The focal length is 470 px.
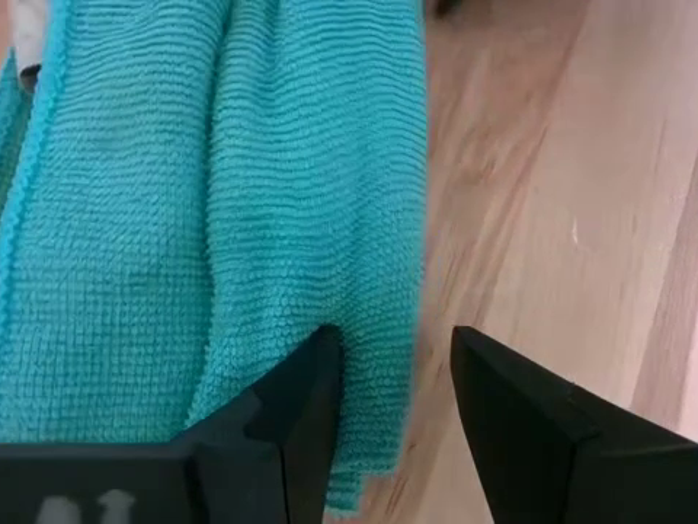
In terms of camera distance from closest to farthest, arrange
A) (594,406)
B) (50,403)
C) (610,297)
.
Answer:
(594,406), (50,403), (610,297)

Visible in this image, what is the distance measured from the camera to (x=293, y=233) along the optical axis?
105mm

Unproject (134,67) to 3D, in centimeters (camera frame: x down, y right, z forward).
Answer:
(-4.6, -5.1, 11.1)

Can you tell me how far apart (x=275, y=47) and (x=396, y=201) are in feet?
0.159

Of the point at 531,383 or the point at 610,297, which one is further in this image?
the point at 610,297

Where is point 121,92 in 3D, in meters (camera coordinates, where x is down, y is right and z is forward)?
(-0.040, -0.054, 0.111)

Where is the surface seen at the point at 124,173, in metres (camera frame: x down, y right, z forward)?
(-0.020, -0.052, 0.108)

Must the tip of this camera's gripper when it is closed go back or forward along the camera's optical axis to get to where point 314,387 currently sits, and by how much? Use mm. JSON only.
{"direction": "back", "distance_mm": 34}

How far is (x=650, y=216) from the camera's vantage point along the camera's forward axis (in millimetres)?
126

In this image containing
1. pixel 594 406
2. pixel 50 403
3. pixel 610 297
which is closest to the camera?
pixel 594 406

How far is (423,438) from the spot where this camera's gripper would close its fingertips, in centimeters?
2.6

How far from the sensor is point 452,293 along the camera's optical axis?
12.2 centimetres

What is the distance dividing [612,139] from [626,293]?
0.139ft

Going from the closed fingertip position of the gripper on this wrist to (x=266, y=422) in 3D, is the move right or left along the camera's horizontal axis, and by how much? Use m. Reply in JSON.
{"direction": "left", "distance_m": 0.021}

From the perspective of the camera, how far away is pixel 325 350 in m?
0.093

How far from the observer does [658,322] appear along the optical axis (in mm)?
122

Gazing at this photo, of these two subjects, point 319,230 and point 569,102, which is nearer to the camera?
point 319,230

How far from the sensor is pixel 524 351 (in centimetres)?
12.0

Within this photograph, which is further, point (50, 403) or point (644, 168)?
point (644, 168)

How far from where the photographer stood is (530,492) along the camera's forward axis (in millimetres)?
69

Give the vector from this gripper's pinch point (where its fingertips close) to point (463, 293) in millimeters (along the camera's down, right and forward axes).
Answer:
(-12, 19, 12)

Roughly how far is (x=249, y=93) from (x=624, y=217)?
0.103 meters

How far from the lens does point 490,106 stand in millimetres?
129

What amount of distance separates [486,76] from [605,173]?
4.2 centimetres

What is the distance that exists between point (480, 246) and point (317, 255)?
0.046 m

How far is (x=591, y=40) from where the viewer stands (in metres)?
0.132

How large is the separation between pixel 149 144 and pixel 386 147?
5.5 centimetres
